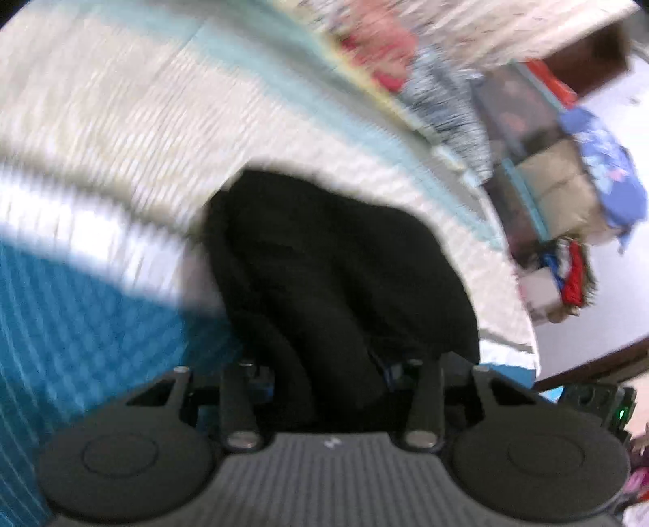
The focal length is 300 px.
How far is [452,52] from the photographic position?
107.0 cm

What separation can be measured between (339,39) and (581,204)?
2.926ft

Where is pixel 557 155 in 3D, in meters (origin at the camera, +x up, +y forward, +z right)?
(0.450, 0.807, 0.813)

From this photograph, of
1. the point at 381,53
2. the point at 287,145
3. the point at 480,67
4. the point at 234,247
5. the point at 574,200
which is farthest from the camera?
the point at 480,67

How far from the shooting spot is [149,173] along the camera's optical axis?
7.57 inches

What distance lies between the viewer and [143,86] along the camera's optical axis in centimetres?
20.8

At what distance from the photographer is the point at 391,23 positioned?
52.7cm

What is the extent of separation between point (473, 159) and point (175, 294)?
3.182 feet

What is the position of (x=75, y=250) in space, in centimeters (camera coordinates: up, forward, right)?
(1.7, 13.2, -15.5)

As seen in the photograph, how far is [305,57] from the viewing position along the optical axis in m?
0.46

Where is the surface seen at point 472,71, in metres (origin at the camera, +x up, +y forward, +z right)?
(1.049, 1.138, 0.701)

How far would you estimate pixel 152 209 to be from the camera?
187 millimetres

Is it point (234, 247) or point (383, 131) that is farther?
point (383, 131)

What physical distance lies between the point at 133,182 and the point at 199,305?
0.11 m

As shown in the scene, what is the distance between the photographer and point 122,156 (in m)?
0.17

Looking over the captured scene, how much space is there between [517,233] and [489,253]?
1.159 ft

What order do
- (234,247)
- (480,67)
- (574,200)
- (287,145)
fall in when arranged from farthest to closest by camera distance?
(480,67), (574,200), (287,145), (234,247)

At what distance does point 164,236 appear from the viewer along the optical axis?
18.8 cm

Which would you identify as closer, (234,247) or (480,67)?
(234,247)

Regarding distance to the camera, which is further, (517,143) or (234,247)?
(517,143)

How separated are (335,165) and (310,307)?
0.30 meters

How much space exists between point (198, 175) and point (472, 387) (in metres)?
0.24

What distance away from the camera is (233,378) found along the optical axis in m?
0.09
